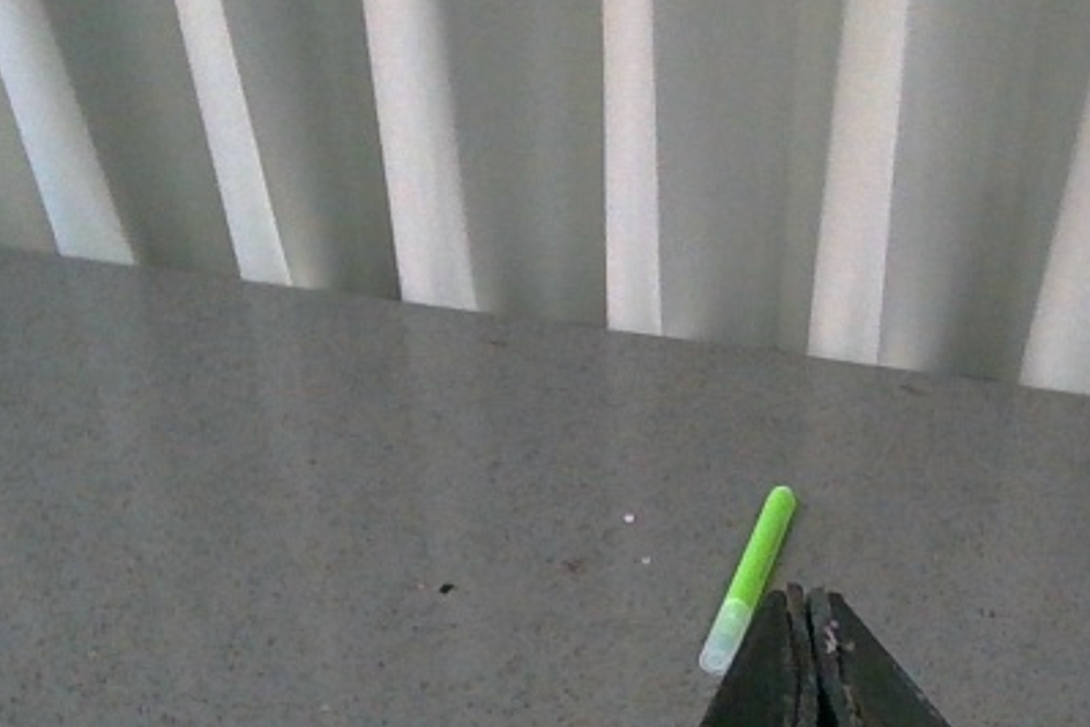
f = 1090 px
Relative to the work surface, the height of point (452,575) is 0cm.
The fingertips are 28cm off the work surface.
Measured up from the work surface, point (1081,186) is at 14cm.
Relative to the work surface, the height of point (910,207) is 12cm.
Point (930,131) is 16cm above the work surface.
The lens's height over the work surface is 35cm.
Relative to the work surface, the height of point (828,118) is 16cm.
